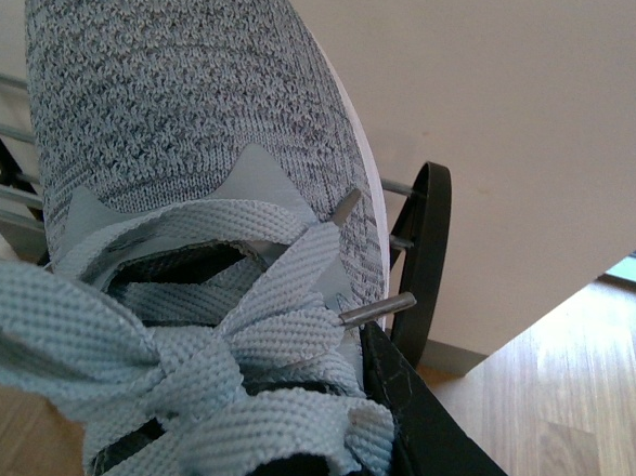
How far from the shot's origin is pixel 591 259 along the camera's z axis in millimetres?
482

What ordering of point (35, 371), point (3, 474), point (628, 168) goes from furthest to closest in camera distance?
point (3, 474), point (628, 168), point (35, 371)

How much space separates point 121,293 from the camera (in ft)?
0.26

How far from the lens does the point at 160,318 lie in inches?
3.06

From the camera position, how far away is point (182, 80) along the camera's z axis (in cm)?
9.9

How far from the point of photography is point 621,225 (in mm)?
431

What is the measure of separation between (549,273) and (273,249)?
52.3cm

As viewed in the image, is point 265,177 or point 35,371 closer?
point 35,371

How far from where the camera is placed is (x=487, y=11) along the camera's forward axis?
0.982ft

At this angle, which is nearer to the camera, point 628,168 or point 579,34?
point 579,34

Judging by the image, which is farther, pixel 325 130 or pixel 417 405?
pixel 325 130

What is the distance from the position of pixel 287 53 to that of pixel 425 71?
0.27m

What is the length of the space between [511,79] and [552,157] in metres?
0.09

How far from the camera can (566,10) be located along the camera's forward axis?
0.29 m

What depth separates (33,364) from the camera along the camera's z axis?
0.06 m

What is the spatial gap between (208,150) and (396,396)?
0.06 meters

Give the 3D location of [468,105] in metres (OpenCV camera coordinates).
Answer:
(0.127, -0.112, 0.360)

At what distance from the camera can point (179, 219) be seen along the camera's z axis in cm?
7.8

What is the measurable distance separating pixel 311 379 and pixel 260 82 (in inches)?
2.80

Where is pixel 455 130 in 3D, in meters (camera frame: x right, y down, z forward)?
(0.123, -0.096, 0.382)

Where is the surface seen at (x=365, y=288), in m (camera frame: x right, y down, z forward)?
(0.011, 0.012, 0.101)

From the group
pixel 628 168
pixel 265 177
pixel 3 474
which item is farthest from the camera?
pixel 3 474
